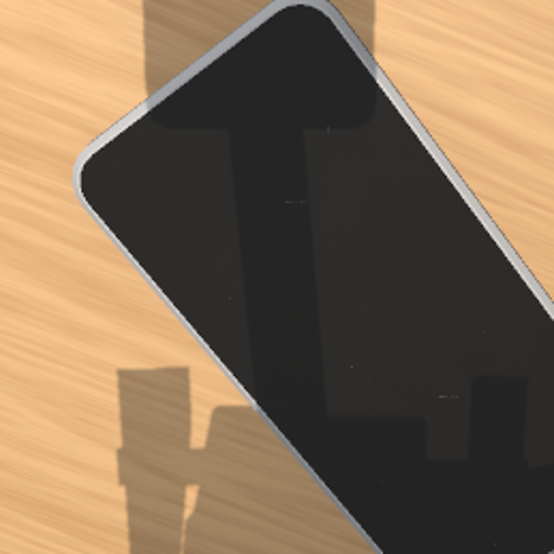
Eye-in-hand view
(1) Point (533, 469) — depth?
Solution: Point (533, 469) sits 9.7 inches from the camera.
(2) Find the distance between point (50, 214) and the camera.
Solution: The camera is separated from point (50, 214) by 9.4 inches.
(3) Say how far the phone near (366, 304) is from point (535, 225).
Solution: The vector from the phone near (366, 304) to point (535, 225) has a length of 1.6 inches.
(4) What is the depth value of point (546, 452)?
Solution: Along the camera's viewing axis, point (546, 452) is 9.6 inches out.
